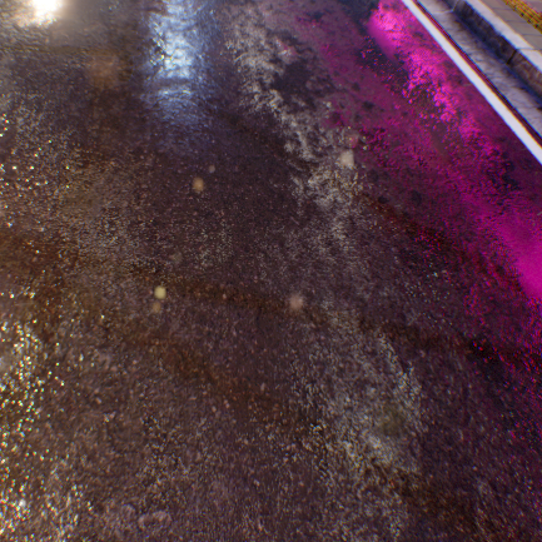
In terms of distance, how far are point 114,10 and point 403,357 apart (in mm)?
4422

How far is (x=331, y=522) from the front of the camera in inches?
71.3

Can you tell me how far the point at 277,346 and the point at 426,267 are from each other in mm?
1173

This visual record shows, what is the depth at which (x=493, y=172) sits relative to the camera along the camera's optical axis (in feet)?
11.2

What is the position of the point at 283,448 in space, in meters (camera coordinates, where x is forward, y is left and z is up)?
(1.93, -0.05, -0.80)

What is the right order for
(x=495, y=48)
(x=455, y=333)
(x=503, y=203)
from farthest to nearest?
(x=495, y=48), (x=503, y=203), (x=455, y=333)

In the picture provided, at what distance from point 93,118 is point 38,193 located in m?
0.87

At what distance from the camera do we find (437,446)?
6.80 ft

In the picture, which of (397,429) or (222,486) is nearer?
(222,486)

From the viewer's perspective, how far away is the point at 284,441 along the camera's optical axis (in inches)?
76.7

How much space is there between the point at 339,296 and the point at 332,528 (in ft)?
3.75

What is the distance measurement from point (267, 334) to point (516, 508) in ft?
4.40

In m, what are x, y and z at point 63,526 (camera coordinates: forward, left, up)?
(1.62, 0.83, -1.00)

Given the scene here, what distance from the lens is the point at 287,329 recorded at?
2.27 m

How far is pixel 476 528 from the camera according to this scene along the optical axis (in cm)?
191

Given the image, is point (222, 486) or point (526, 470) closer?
point (222, 486)

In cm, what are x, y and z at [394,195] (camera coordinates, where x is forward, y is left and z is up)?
(304, -91, 57)

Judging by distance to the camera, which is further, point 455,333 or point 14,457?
point 455,333

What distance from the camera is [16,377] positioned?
1.87 metres

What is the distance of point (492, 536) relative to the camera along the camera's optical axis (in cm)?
191

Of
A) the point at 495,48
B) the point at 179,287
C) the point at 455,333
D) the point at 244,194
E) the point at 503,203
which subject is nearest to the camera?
the point at 179,287

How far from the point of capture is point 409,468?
1.99 metres

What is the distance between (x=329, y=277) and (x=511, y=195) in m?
1.81
